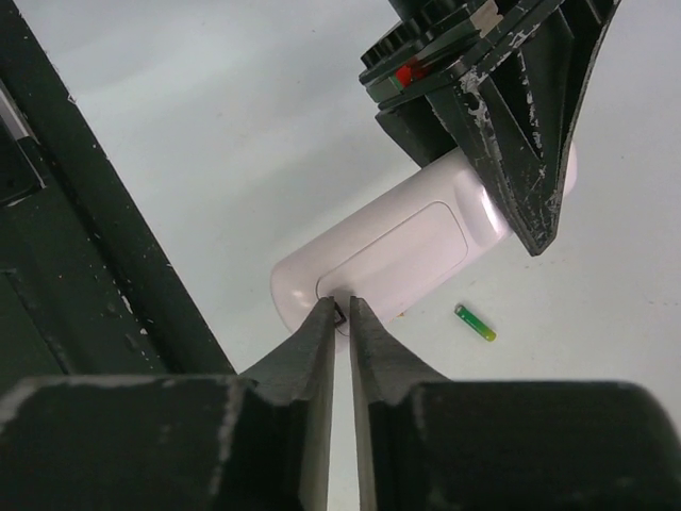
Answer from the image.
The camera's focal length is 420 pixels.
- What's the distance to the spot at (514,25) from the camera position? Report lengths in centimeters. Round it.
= 12
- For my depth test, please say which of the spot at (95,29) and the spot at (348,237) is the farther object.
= spot at (95,29)
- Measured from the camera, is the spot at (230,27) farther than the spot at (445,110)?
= yep
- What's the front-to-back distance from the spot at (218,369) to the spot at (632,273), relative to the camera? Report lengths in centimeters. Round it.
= 10
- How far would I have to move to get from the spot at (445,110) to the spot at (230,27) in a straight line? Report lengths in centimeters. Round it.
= 31
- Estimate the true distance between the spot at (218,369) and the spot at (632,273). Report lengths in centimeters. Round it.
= 43
